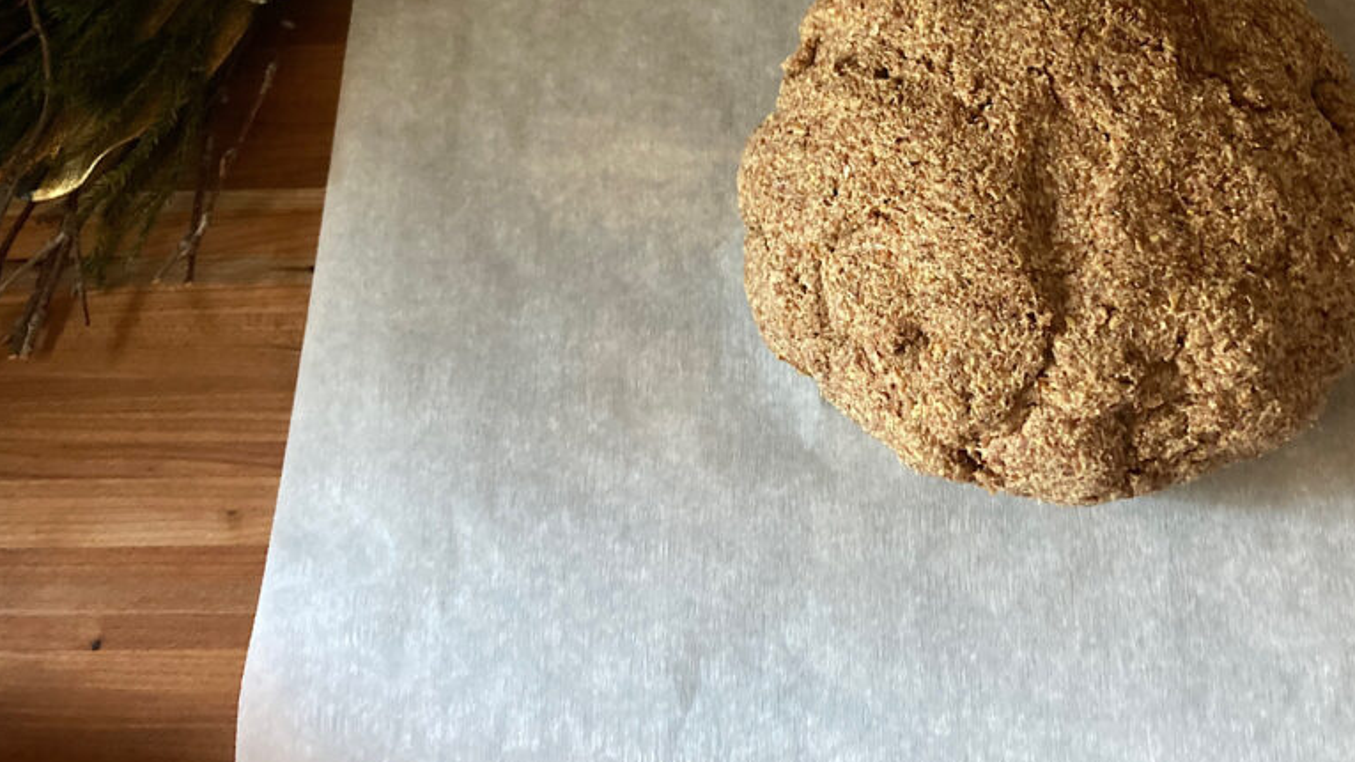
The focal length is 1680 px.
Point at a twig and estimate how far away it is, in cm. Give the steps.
Pixel: (216, 188)
Opposite edges: (163, 280), (275, 61)
Span in pixels = √((275 - 163)² + (280 - 61)²) = 246 px
True span ≈ 7.3 cm
Distance from the camera = focal length · true span / span in pixels = 1680 · 7.3 / 246 = 49.9 cm
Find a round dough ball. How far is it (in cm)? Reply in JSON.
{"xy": [1065, 197], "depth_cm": 38.9}
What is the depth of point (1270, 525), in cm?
44.4
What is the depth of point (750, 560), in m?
0.448
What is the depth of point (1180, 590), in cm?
44.0
